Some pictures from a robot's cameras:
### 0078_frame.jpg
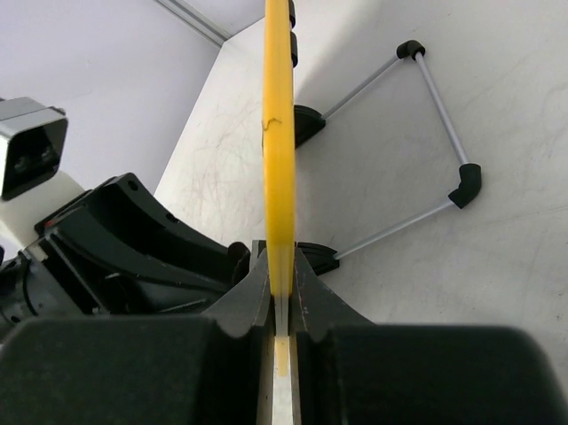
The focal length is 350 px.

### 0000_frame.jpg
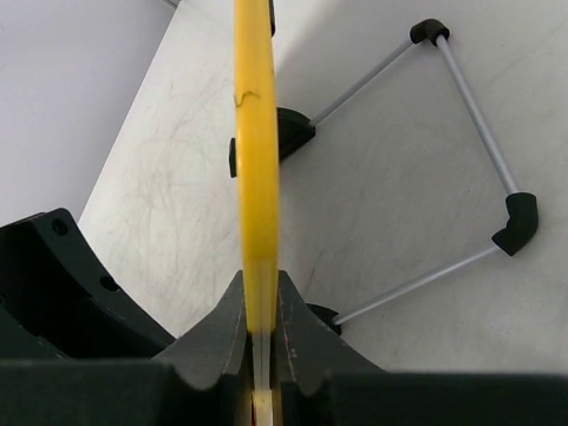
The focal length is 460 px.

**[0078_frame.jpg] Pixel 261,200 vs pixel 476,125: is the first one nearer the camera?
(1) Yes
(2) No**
2

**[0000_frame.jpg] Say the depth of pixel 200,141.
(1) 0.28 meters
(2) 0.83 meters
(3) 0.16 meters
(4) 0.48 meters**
4

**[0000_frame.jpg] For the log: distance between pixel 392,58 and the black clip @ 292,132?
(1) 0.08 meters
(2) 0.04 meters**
1

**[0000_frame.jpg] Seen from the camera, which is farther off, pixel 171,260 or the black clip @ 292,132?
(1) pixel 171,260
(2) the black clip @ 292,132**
1

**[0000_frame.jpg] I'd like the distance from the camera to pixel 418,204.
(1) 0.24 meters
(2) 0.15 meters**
1

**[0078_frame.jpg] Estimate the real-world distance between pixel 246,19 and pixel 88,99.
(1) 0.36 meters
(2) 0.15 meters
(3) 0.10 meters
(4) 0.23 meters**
1

